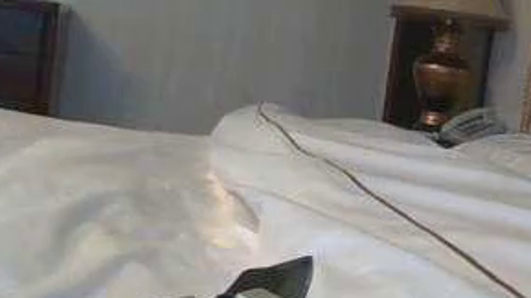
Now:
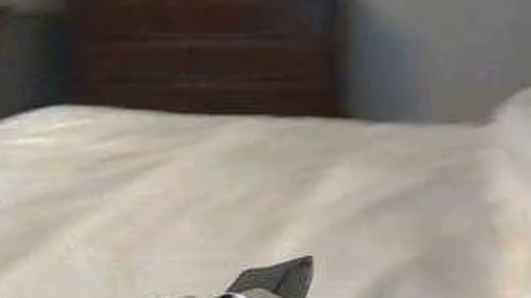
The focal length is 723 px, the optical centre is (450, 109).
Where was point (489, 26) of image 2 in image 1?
[215, 68]
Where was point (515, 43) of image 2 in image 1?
[240, 88]
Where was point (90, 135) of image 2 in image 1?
out of view
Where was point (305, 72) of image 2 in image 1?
[2, 87]
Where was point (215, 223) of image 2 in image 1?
out of view
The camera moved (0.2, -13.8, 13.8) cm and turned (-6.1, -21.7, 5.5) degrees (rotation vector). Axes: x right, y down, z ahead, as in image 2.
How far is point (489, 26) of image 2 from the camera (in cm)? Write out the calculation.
Same point in image 1: (215, 68)
Lens distortion: small
Without the rotation = (215, 68) rotated by (6.1, 21.7, -5.5) degrees = (489, 2)
Parallax in y = 2 - 26 = -24 px
Pixels from centre = 2 - 109 = -107 px
Depth = (focal length · move down - pixels from centre · move ahead) / parallax = (723 · (-13.8) - (-107) · 13.8) / (-24) = (-9977.4 - (-1476.6)) / (-24) = -8500.8 / (-24) = 354.2 cm
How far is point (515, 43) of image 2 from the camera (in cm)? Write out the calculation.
Same point in image 1: (240, 88)
Lens distortion: small
Without the rotation = (240, 88) rotated by (6.1, 21.7, -5.5) degrees = (514, 18)
Parallax in y = 18 - 43 = -25 px
Pixels from centre = 18 - 109 = -91 px
Depth = (focal length · move down - pixels from centre · move ahead) / parallax = (723 · (-13.8) - (-91) · 13.8) / (-25) = (-9977.4 - (-1255.8)) / (-25) = -8721.6 / (-25) = 348.9 cm
